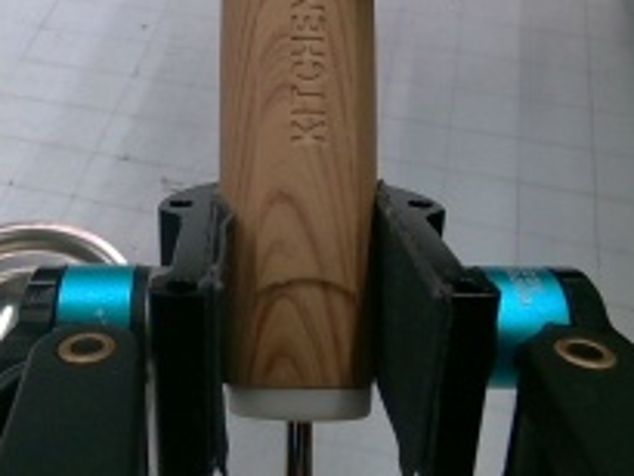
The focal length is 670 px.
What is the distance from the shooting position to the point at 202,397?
0.08 metres

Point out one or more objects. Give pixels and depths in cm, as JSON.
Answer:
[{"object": "wooden handle", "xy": [295, 131], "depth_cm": 9.2}]

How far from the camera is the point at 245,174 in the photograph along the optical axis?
9.3 centimetres

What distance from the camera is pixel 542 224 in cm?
22.2

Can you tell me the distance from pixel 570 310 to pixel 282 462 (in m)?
0.11

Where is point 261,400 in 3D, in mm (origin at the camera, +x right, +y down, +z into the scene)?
(-8, 22, 93)

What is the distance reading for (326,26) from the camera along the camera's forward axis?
0.306ft

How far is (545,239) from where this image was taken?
0.22 meters

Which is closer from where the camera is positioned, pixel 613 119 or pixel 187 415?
pixel 187 415

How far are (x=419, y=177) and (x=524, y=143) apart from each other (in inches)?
1.59

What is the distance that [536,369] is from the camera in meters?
0.07

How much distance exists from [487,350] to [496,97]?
19.1 cm

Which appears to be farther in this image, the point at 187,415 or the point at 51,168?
the point at 51,168

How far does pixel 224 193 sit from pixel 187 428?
0.04m

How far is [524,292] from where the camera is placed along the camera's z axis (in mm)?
85

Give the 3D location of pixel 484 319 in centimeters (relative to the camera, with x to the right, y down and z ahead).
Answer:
(1.8, 0.9, 7.6)

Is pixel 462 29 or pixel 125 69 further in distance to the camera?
pixel 462 29

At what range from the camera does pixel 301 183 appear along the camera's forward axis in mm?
92
